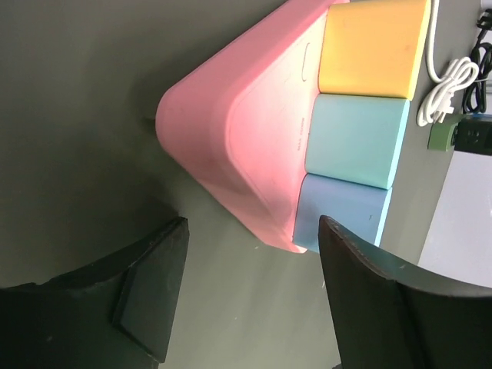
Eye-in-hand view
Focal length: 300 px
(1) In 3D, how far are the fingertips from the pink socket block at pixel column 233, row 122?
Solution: About 67 millimetres from the pink socket block at pixel column 233, row 122.
